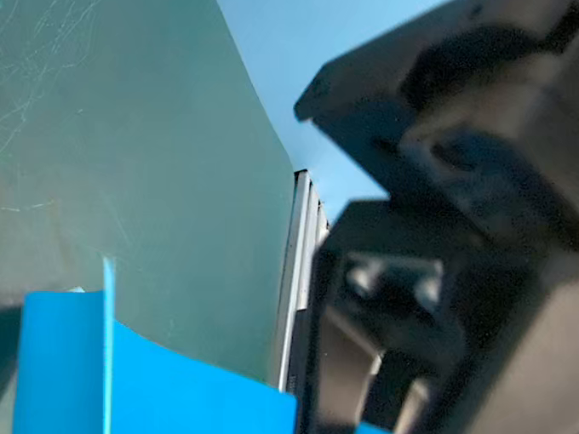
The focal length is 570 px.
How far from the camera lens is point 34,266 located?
215 mm

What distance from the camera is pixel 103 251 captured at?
0.868ft

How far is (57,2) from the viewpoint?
0.877 feet

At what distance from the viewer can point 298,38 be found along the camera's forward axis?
62.0cm

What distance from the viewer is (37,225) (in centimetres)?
22.2

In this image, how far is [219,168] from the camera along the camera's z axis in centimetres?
43.2

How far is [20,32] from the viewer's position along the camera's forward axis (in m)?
0.234

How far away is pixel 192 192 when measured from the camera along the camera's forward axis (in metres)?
0.378

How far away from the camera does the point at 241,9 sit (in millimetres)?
597

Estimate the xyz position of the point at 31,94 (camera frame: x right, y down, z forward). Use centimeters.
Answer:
(-11.3, -5.1, 23.4)
